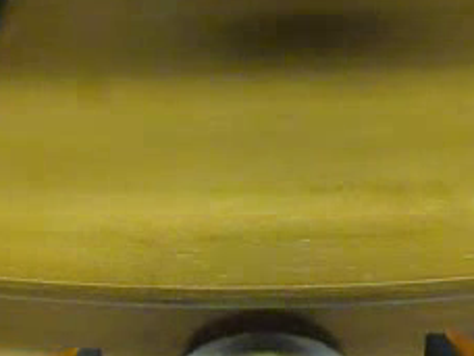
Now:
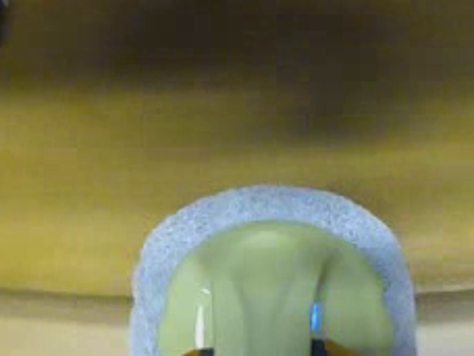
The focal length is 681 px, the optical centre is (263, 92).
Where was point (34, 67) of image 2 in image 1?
[28, 56]
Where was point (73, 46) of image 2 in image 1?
[72, 40]
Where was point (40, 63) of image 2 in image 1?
[35, 53]
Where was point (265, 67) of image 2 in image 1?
[288, 54]
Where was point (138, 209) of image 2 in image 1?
[136, 191]
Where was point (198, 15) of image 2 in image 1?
[214, 9]
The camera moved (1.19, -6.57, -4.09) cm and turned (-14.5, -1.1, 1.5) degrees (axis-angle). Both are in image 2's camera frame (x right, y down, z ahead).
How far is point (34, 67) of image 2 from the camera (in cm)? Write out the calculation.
Match in image 1: (28, 56)
Lens distortion: too large to triangulate
Depth by eye ≈ 28.4 cm
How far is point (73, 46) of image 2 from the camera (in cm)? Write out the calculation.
Match in image 1: (72, 40)
Lens distortion: too large to triangulate
Depth by eye ≈ 28.8 cm
